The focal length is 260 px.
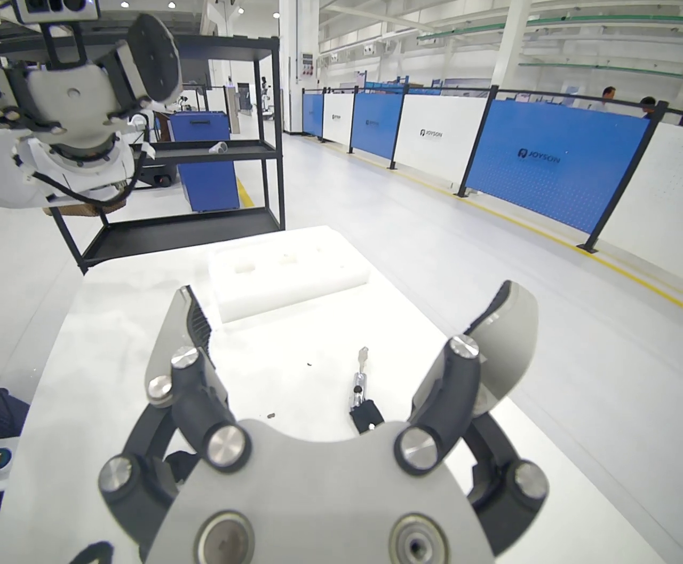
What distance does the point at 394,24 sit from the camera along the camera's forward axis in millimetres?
4822

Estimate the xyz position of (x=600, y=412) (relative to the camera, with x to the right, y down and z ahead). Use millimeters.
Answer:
(1100, 577, 946)

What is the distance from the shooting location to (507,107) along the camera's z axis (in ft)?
7.899

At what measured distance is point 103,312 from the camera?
438 millimetres

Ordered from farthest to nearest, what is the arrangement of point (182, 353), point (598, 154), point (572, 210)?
1. point (572, 210)
2. point (598, 154)
3. point (182, 353)

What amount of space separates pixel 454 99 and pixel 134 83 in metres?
3.571

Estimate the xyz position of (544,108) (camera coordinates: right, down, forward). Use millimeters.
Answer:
(1895, -1446, 2128)

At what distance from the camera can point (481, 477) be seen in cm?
7.2

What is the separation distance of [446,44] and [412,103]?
2.173 meters

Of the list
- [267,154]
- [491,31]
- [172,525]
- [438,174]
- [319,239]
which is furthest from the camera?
[491,31]

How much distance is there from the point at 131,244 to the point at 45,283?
3.095 ft

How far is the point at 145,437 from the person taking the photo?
0.069 metres

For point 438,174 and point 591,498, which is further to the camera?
point 438,174

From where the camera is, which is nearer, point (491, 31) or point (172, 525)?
point (172, 525)

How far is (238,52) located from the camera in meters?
0.804

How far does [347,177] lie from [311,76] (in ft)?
10.069

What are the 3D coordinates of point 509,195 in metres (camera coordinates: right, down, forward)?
(1.853, -0.794, 2.600)

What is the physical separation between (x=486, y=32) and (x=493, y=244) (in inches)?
154.06

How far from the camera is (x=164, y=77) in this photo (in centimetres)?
19.0

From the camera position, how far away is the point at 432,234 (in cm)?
219.9

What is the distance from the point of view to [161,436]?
72mm

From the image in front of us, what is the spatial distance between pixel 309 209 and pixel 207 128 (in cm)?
107.6

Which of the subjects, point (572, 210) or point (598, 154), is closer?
point (598, 154)
